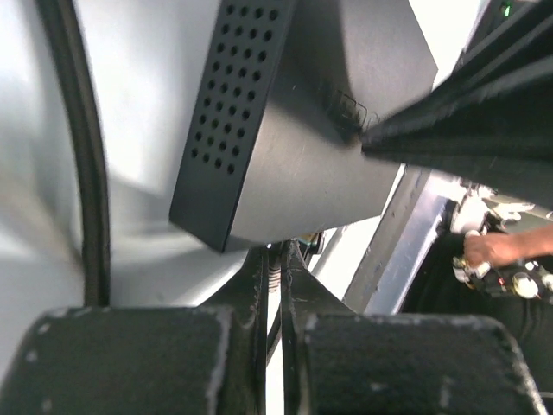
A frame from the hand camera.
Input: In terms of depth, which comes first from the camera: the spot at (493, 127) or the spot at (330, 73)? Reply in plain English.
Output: The spot at (493, 127) is closer.
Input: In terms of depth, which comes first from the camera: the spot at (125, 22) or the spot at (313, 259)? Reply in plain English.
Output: The spot at (125, 22) is closer.
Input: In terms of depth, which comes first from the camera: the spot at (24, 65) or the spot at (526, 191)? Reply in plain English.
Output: The spot at (24, 65) is closer.
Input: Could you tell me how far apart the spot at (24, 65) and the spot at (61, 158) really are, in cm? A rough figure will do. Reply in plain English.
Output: ~2 cm
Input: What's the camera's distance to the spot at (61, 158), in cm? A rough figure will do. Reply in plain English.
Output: Around 7 cm.
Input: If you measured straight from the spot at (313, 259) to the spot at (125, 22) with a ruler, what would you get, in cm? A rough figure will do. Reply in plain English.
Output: About 18 cm.
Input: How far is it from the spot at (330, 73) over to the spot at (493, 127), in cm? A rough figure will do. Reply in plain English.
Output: I'd say 5 cm.
